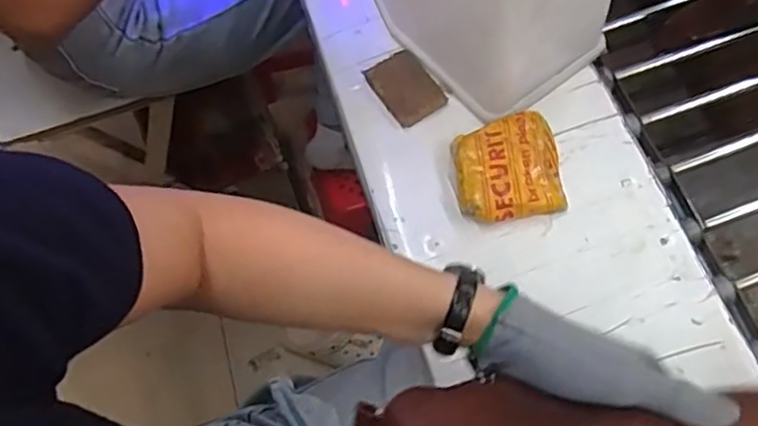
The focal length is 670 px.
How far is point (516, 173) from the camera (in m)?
0.550
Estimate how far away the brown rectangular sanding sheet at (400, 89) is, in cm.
60.6
